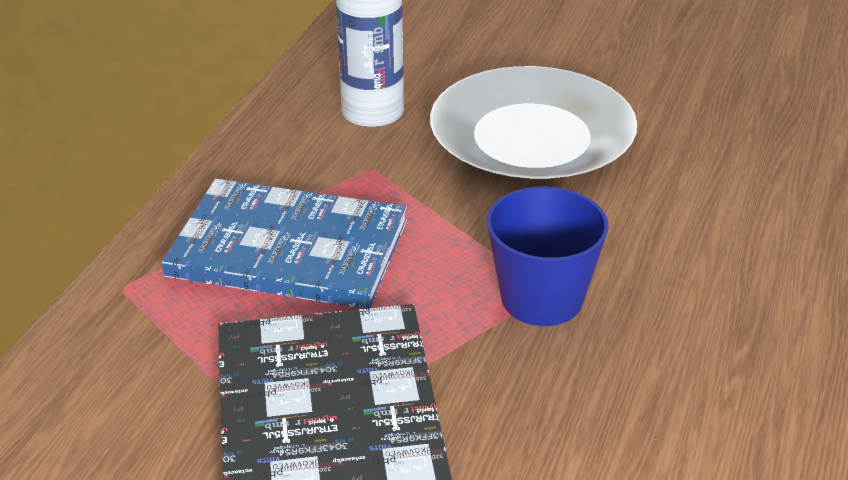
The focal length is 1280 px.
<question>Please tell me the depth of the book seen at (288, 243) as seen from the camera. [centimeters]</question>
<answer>104.3 centimetres.</answer>
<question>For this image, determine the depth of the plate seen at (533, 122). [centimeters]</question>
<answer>About 120.4 centimetres.</answer>
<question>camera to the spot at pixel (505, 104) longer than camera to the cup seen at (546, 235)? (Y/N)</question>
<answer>Y</answer>
